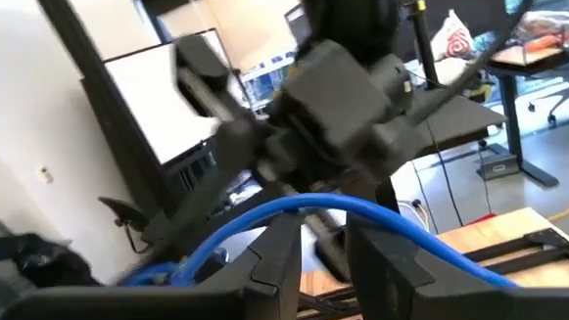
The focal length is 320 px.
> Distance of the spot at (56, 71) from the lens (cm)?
That's 277.4cm.
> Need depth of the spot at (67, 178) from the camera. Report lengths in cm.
The spot at (67, 178) sits about 258.2cm away.
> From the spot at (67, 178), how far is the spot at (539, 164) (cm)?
My estimate is 360.7cm.
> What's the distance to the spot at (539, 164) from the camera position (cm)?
Around 219.9cm.
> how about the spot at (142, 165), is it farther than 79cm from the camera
No.
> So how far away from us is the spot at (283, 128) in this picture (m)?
Roughly 0.182m from the viewpoint.
